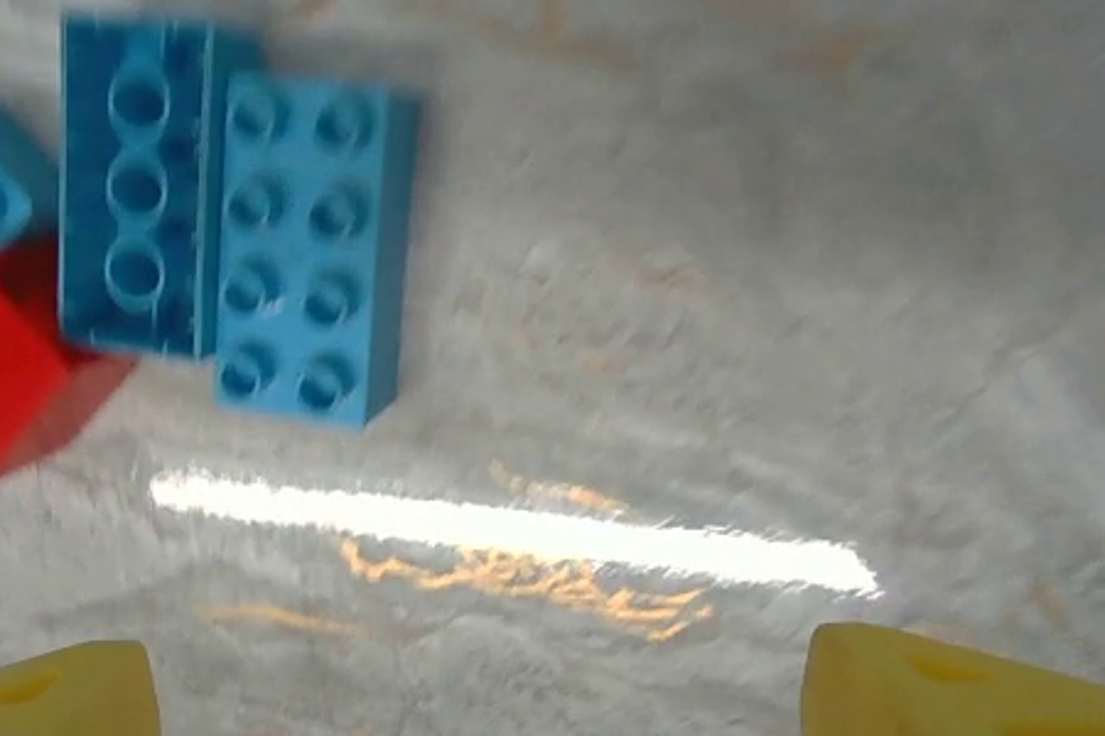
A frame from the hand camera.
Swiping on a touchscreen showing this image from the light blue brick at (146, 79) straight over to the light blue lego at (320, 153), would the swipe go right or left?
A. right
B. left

A. right

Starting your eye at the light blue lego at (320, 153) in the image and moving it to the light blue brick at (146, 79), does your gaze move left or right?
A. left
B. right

A. left

